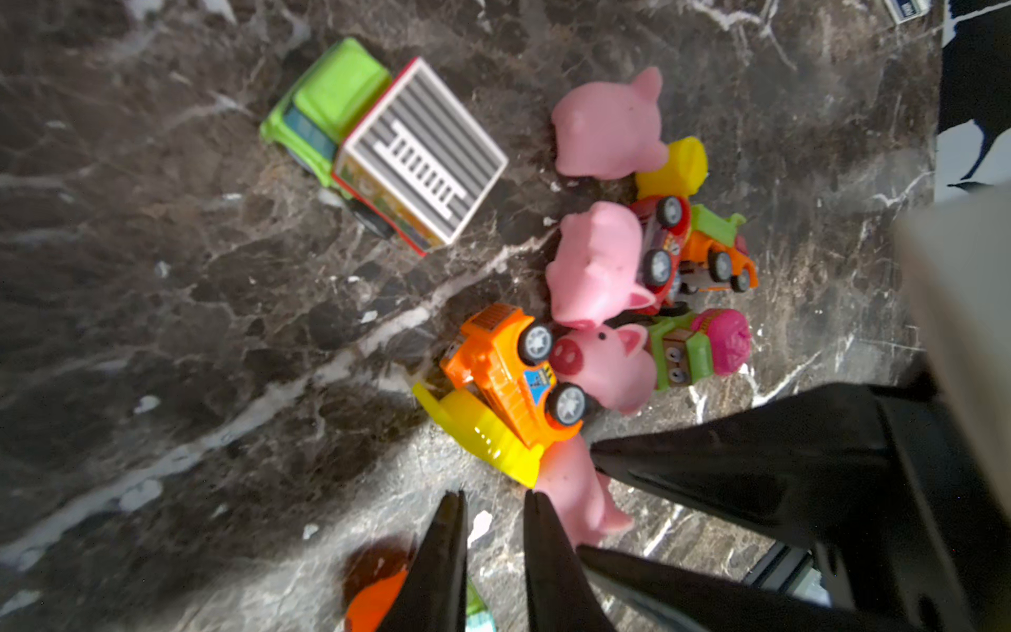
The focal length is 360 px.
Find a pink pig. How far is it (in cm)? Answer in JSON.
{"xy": [605, 119], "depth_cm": 12.1}
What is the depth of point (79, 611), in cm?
8.2
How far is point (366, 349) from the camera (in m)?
0.110
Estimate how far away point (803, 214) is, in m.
0.253
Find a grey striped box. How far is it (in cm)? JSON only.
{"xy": [419, 143], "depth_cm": 7.7}
